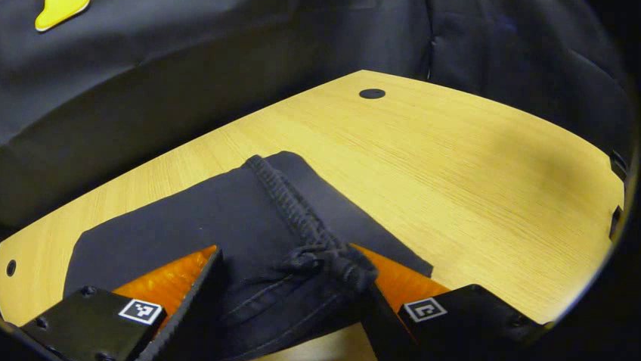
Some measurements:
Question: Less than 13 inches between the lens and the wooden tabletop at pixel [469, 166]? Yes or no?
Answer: Yes

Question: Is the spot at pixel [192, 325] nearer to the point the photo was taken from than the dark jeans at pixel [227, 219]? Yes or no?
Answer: Yes

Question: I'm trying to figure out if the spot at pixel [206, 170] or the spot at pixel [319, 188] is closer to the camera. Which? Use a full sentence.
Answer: Looking at the spot at pixel [206, 170] and the spot at pixel [319, 188], what sits nearer the lens is the spot at pixel [319, 188].

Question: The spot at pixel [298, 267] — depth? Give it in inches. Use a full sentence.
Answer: Looking through the camera, the spot at pixel [298, 267] is about 5.6 inches away.

